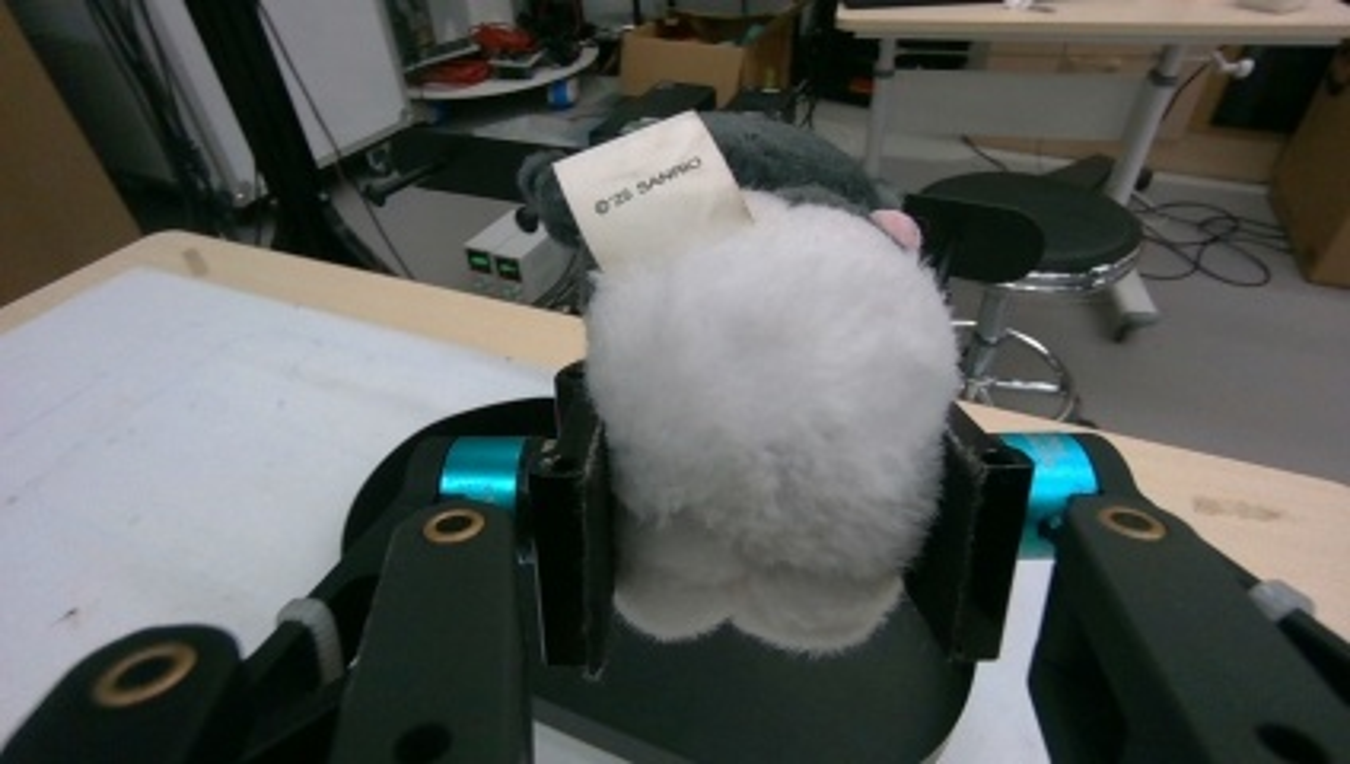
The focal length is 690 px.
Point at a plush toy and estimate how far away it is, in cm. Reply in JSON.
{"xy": [772, 354], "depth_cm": 7.3}
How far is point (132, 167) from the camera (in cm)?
196.2
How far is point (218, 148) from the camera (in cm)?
178.6
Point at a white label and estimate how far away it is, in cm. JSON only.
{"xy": [647, 186], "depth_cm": 8.5}
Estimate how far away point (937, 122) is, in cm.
172.3
